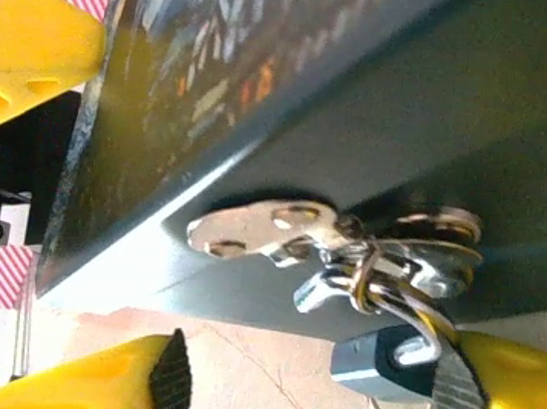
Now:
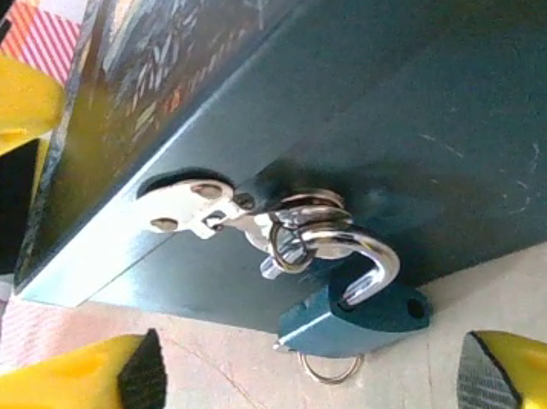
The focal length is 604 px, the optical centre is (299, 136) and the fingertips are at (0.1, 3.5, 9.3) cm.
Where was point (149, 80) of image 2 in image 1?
[213, 46]
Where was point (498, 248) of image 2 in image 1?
out of view
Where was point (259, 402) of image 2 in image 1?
out of view
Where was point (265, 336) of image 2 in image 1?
[331, 347]
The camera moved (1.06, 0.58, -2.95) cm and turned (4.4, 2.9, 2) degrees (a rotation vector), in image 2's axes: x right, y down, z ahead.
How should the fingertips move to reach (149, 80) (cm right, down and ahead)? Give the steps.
Same point in image 1: (213, 46)
Lens distortion: small
Corrected for the turn = (213, 46) rotated by (-4.4, -2.9, -2) degrees = (180, 96)
Shift in x = 180 − 149 = 31 px
Pixels from centre = 180 − 299 = -119 px
Depth = (focal length × move right − pixels from centre × move ahead) / shift = (604 × 1.06 − (-119) × (-2.95)) / 31 = (640.24 − 351.05) / 31 = 289.19 / 31 = 9.3 cm
Right of the camera = (x − centre x) × depth / focal length = (149 − 299) × 9.3 / 604 = -2.3 cm
Down from the camera = (y − centre y) × depth / focal length = (80 − 136) × 9.3 / 604 = -0.9 cm
Offset = (right, down, depth) − fingertips = (-2.3, -0.9, 9.3) − (0.1, 3.5, 9.3) = (-2.4, -4.4, 0.0) cm
Is that point where the fingertips would close? no
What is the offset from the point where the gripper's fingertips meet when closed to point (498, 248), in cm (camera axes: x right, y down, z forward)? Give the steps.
Same point in image 1: out of view, so can't triangulate
Depth by eye ≈ 11.7 cm
Right of the camera = (x − centre x) × depth / focal length = (498 − 299) × 11.7 / 604 = 3.9 cm
Down from the camera = (y − centre y) × depth / focal length = (248 − 136) × 11.7 / 604 = 2.2 cm
Offset = (right, down, depth) − fingertips = (3.9, 2.2, 11.7) − (0.1, 3.5, 9.3) = (3.8, -1.3, 2.4) cm
Is that point where the fingertips would close? no
